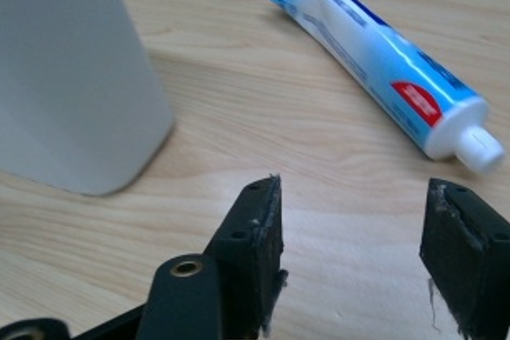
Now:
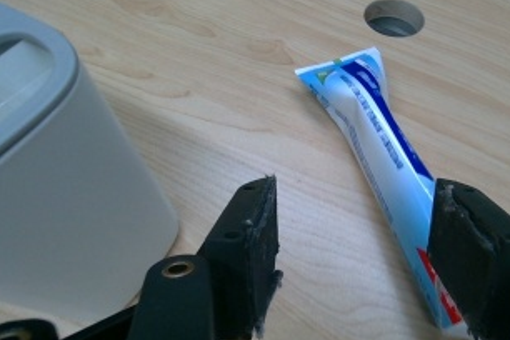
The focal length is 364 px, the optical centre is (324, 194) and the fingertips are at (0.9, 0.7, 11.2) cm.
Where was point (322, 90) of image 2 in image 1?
out of view
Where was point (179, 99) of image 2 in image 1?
[161, 34]
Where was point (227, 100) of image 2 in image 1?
[204, 30]
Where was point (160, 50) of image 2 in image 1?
[139, 4]
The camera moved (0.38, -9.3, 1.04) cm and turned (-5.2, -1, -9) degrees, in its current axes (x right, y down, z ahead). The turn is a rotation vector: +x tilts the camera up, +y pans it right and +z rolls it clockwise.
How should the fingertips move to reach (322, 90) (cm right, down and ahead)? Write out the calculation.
Match in image 1: out of view, so can't triangulate
Depth: about 22.2 cm
Right of the camera = (x - centre x) * depth / focal length = (322 - 324) * 22.2 / 364 = -0.1 cm
Down from the camera = (y - centre y) * depth / focal length = (90 - 194) * 22.2 / 364 = -6.3 cm
From the fingertips = (right, down, depth) - fingertips = (-0.1, -6.3, 22.2) - (0.9, 0.7, 11.2) = (-1.0, -7.0, 11.0) cm
Between the fingers? no
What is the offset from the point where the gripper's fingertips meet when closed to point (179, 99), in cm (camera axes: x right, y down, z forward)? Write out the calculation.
Match in image 1: (161, 34)
Lens distortion: small
Corrected for the turn = (161, 34) rotated by (5.2, 1, 9) degrees = (192, -30)
Shift in y = -30 - 99 = -129 px
Pixels from centre = -30 - 194 = -224 px
Depth = (focal length * move down - pixels from centre * move ahead) / shift = (364 * (-9.3) - (-224) * 1.04) / (-129) = (-3385.2 - (-232.96)) / (-129) = -3152.24 / (-129) = 24.4 cm
Right of the camera = (x - centre x) * depth / focal length = (179 - 324) * 24.4 / 364 = -9.7 cm
Down from the camera = (y - centre y) * depth / focal length = (99 - 194) * 24.4 / 364 = -6.4 cm
From the fingertips = (right, down, depth) - fingertips = (-9.7, -6.4, 24.4) - (0.9, 0.7, 11.2) = (-10.6, -7.1, 13.2) cm
Between the fingers? no
